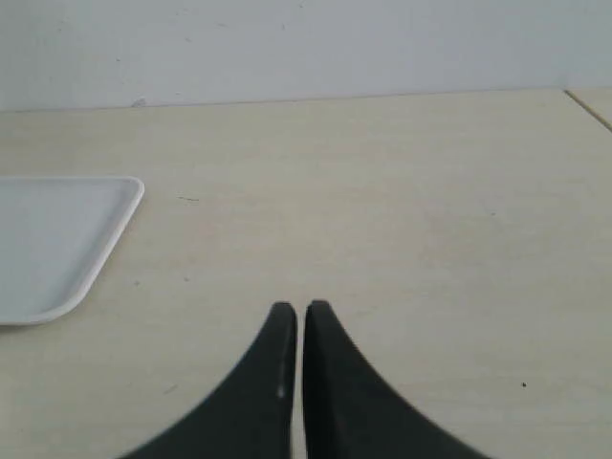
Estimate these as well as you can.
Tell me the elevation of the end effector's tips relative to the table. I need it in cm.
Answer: 16.8 cm.
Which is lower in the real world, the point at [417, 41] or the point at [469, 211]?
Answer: The point at [469, 211].
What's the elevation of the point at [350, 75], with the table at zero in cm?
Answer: 3.2 cm.
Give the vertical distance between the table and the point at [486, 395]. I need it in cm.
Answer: 0.0 cm.
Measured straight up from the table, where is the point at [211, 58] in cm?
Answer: 6.4 cm.
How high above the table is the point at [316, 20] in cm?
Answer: 10.9 cm.
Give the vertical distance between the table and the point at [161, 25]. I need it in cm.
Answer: 11.1 cm.
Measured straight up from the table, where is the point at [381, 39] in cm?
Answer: 8.0 cm.
